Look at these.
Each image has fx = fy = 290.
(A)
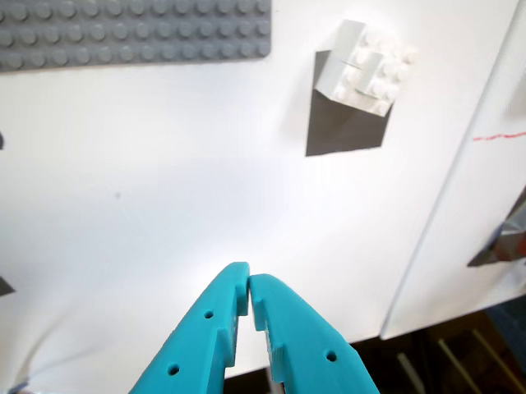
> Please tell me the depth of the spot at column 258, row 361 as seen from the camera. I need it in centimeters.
27.9 centimetres
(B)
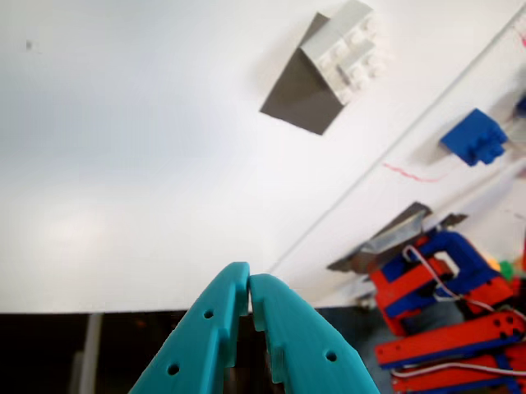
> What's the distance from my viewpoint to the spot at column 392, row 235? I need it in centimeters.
30.7 centimetres
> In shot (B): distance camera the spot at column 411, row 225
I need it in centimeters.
30.5 centimetres
